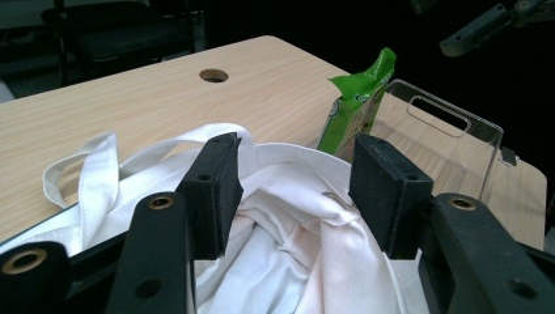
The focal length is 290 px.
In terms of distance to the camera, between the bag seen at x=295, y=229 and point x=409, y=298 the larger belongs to the bag seen at x=295, y=229.
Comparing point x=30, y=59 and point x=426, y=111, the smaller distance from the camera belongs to point x=426, y=111.
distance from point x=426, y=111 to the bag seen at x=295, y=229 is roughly thirty centimetres
